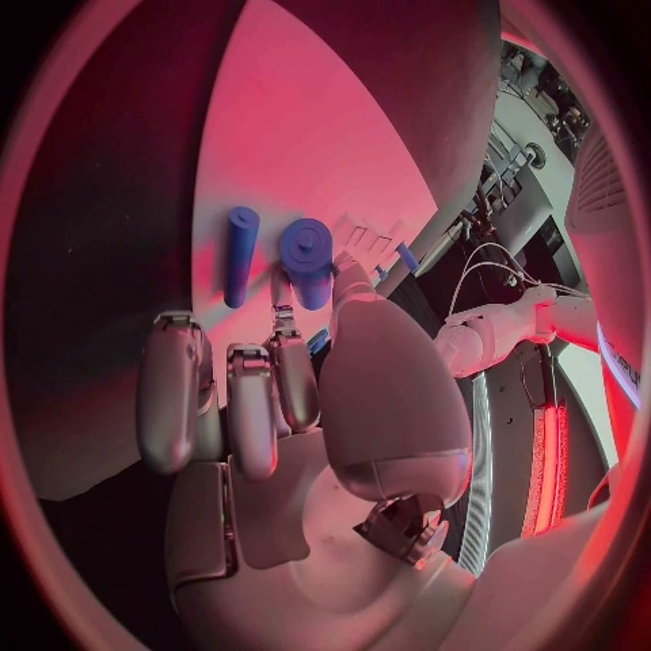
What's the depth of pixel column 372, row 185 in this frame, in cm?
~12.8 cm
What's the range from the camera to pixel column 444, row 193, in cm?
~25.3 cm
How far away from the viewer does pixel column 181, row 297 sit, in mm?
~91 mm
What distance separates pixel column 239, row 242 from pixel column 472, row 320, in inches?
~17.4 in
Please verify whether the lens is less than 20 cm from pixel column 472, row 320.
no
